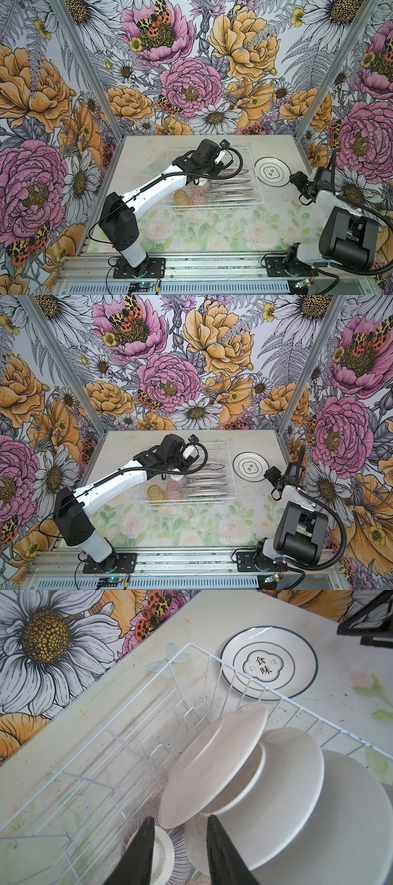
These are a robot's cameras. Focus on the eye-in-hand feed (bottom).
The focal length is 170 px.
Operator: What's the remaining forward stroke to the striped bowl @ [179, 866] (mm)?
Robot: The striped bowl @ [179, 866]: 60 millimetres.
